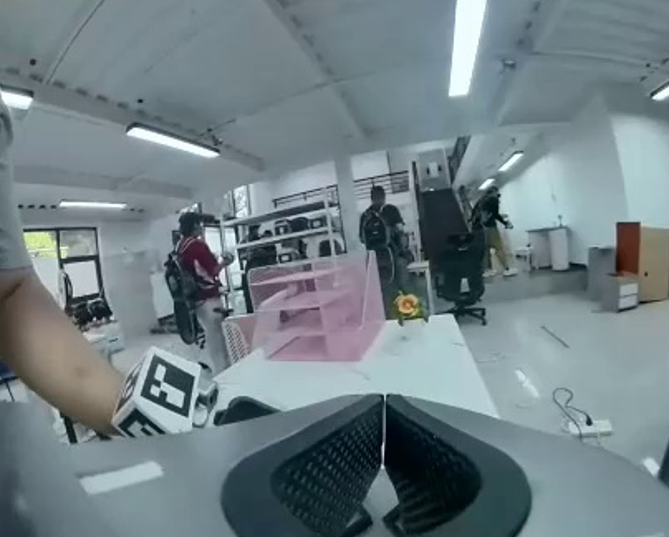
whats closer to the camera point (583, 425) or point (287, 126)
=> point (583, 425)
Depth estimate for point (323, 153), please. Give it in meters.
=> ~4.02m
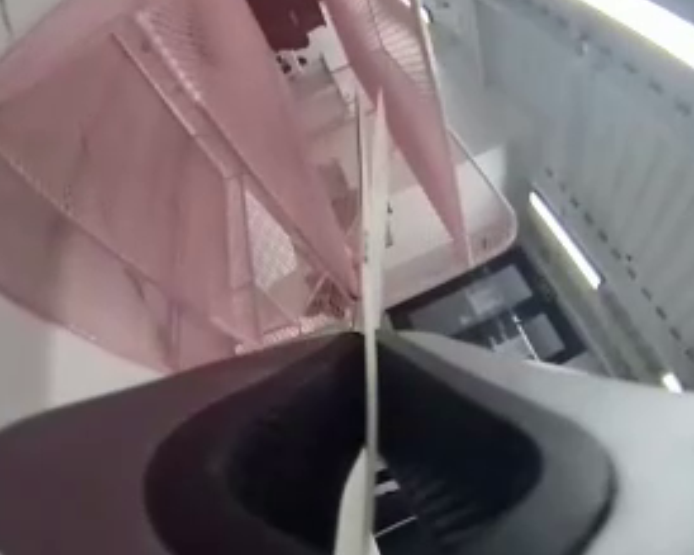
whats closer to the camera point (642, 178) or point (517, 338)
=> point (642, 178)
Depth estimate for point (487, 31), please. Give it in meters.
=> ~3.31m
